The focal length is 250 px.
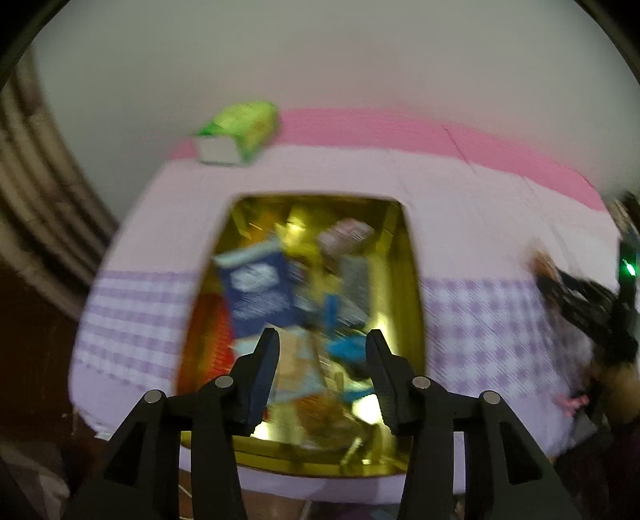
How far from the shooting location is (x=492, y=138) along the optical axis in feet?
1.397

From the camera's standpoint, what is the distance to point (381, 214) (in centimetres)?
24.5

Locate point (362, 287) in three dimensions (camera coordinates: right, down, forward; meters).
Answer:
(0.033, 0.013, 0.194)

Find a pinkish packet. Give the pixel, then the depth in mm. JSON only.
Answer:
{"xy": [346, 236], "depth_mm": 227}

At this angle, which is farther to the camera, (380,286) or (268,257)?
(380,286)

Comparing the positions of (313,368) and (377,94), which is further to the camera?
(377,94)

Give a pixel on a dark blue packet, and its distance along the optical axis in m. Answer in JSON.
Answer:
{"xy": [260, 292], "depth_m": 0.172}

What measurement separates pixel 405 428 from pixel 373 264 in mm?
193

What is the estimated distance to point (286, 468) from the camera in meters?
0.139

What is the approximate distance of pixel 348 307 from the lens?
0.184 meters

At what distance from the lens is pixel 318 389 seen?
156 mm

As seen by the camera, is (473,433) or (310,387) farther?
(310,387)

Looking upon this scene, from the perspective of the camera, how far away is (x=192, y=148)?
40.2 centimetres

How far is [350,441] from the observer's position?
0.156 meters

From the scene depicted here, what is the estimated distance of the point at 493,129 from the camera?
40.4cm

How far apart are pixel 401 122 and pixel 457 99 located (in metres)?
0.145

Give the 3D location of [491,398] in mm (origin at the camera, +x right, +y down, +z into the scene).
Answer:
(58, 43, 60)

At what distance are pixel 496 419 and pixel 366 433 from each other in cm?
13.7

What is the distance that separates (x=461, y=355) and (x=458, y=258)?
11.2 cm

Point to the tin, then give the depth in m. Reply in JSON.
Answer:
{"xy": [412, 280], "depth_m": 0.194}
